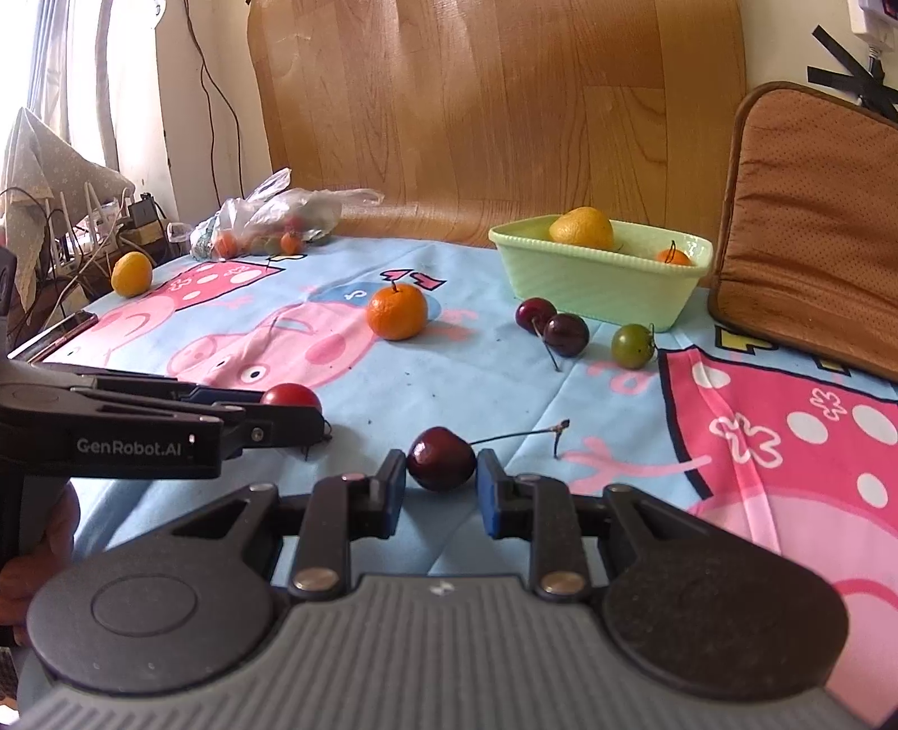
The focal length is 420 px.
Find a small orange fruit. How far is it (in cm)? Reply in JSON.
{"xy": [397, 310], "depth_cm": 26.9}
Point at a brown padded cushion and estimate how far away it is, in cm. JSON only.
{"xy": [790, 239], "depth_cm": 29.7}
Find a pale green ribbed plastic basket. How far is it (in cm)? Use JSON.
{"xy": [624, 287], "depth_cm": 26.0}
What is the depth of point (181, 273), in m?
0.52
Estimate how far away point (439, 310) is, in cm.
32.1
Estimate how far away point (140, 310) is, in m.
0.40
